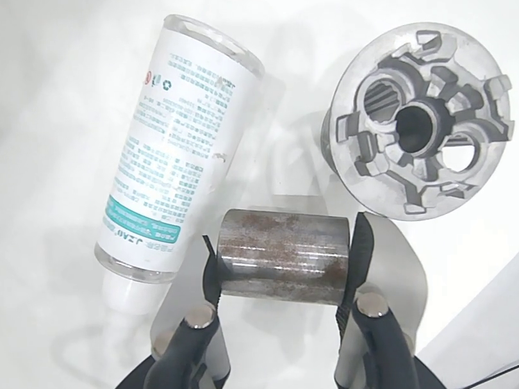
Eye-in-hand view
gripper aperture needed for the short rusty metal cylinder? Tell me briefly. Answer: Roughly 3.2 centimeters.
real length of the short rusty metal cylinder? Tell me briefly. Answer: It's about 4.7 centimeters long.
What distance is the small white bottle from the camera at? Tell me briefly. Answer: 10.1 centimeters or so.
